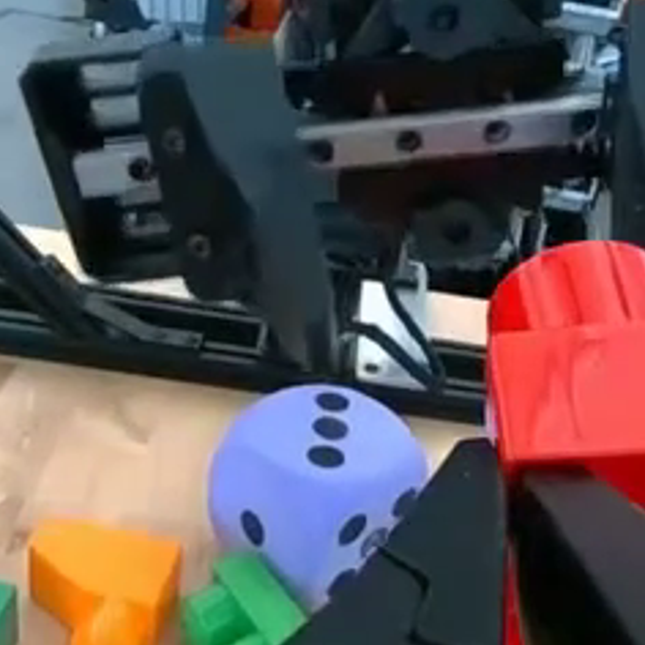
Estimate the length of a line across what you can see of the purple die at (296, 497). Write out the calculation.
Actual size ≈ 8.6 cm
Edge pixels: (258, 551), (367, 401)
Apparent size = √((367 − 258)² + (551 − 401)²) = 185 px
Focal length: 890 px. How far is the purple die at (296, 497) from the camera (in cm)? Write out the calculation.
Depth = focal length × actual size / apparent size = 890 × 8.6 / 185 = 41.4 cm
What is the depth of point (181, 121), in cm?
17.5
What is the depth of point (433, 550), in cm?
7.4
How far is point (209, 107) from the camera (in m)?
0.171
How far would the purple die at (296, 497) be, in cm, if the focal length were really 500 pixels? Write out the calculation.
Depth = focal length × actual size / apparent size = 500 × 8.6 / 185 = 23.2 cm
